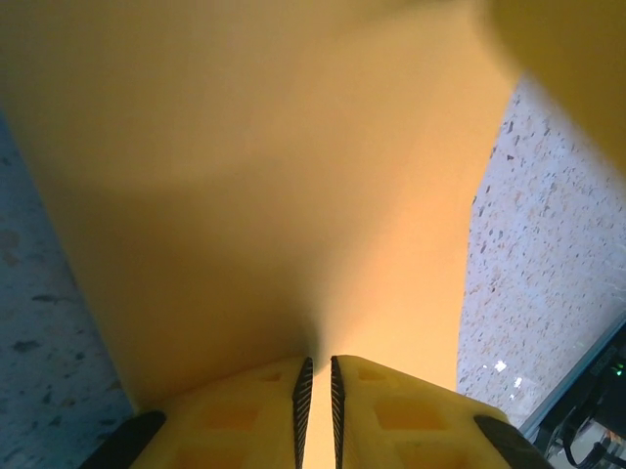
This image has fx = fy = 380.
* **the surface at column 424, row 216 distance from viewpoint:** 10cm
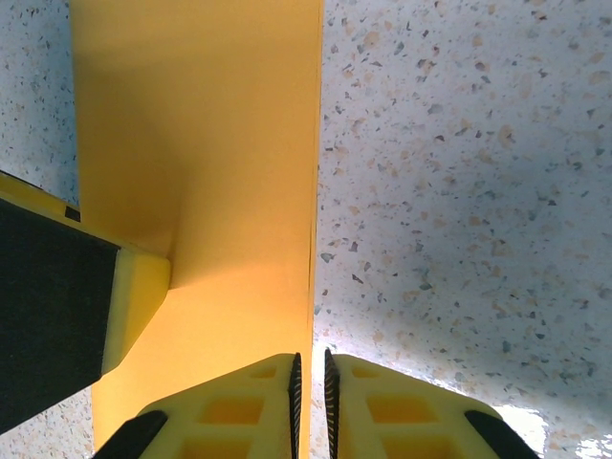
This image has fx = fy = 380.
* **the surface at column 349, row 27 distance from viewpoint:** 11cm
